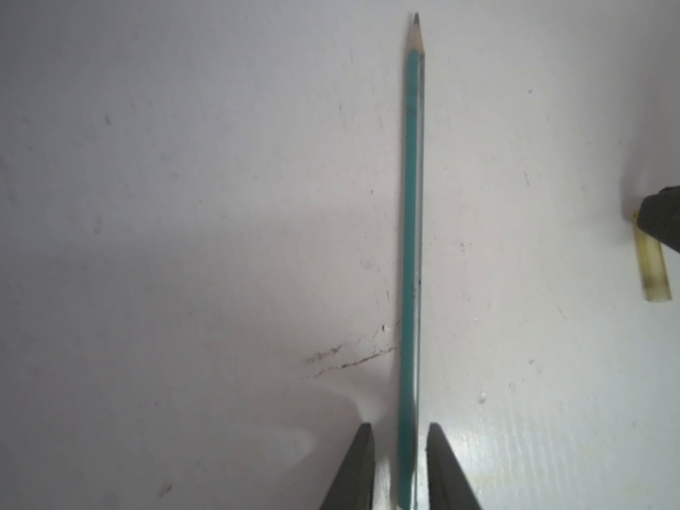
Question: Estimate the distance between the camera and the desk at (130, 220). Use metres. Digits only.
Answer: 0.092

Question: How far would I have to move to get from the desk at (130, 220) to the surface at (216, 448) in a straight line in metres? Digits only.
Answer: 0.066

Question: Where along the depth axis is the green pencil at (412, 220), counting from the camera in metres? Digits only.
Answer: 0.106

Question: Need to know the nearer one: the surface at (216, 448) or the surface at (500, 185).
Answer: surface at (216, 448)

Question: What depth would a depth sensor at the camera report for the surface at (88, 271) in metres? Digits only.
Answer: 0.089

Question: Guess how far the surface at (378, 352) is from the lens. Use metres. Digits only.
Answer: 0.100

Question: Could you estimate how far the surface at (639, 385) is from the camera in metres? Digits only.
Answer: 0.122

